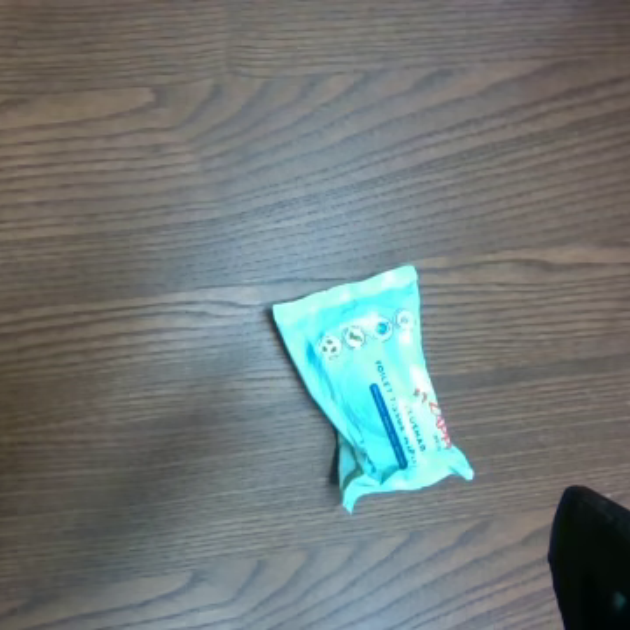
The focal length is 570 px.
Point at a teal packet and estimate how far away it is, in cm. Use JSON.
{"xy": [349, 326], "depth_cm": 32.6}
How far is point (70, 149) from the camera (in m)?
0.328
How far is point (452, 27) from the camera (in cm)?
35.8
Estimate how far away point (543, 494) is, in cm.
35.7
